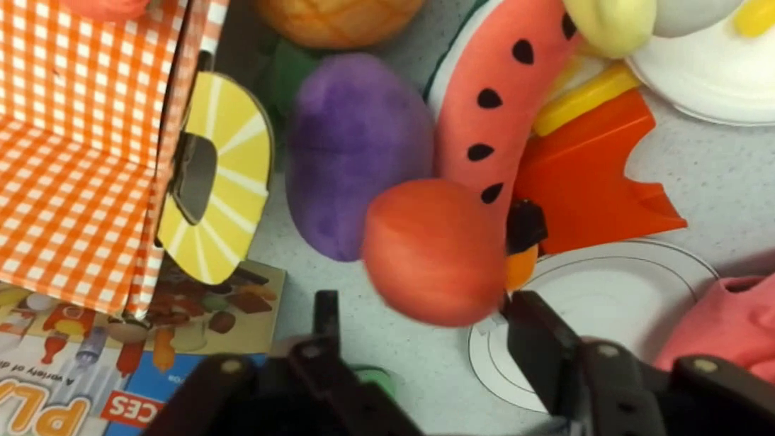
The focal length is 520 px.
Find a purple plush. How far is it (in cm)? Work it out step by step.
Position in the image: (357, 152)
Endpoints: (291, 215), (407, 81)
Apparent span = √((407 - 291)² + (215 - 81)²) = 177 px
Real span ≈ 7.1 cm
Depth = focal length × real span / apparent span = 520 × 7.1 / 177 = 20.9 cm
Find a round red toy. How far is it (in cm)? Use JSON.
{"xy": [435, 251], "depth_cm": 15.1}
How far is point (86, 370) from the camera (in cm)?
23.8
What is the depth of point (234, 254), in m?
0.178
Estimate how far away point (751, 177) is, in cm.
28.1
